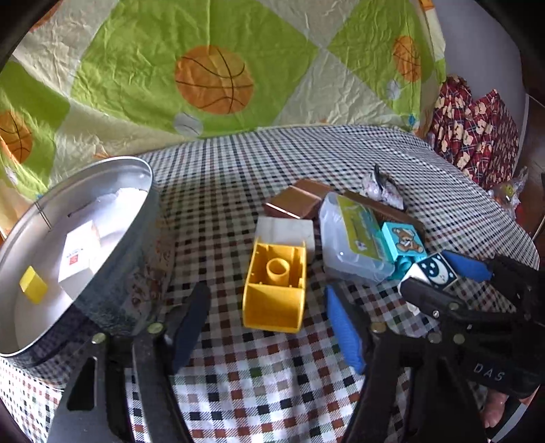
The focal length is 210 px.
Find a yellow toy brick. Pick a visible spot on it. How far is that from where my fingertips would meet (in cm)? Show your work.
Where the fingertips would meet: pixel (266, 287), depth: about 13.1 cm
Yellow toy brick: pixel (273, 302), depth: about 10.7 cm
Ahead = object depth - fingertip depth = 10.7 - 13.1 = -2.4 cm
Right of the fingertips: about 0.4 cm
Down from the fingertips: about 0.2 cm
Distance = sqrt(ahead^2 + right^2 + down^2) = sqrt((-2.4)^2 + 0.4^2 + 0.2^2) = 2.4 cm
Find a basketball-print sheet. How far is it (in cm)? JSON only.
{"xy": [146, 74], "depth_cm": 25.3}
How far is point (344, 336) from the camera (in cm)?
8.0
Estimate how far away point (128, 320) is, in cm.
10.2
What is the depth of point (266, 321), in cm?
10.8
